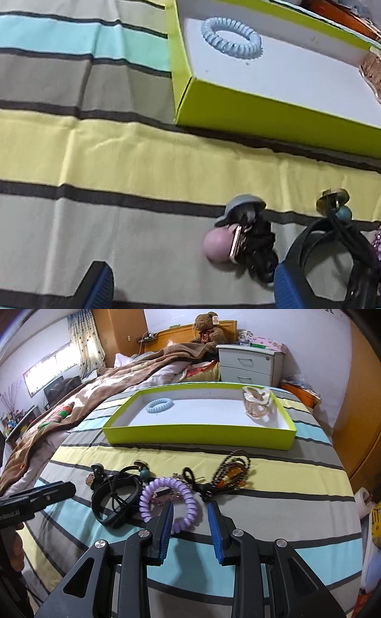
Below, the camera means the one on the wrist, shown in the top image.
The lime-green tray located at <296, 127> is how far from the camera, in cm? 20.4
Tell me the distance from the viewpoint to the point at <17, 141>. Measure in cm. 15.6
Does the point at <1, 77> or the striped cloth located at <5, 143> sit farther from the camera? point at <1, 77>
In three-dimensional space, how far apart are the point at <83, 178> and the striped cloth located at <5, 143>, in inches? 1.8
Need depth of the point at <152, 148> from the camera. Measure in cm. 17.9
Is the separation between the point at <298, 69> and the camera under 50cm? Yes.
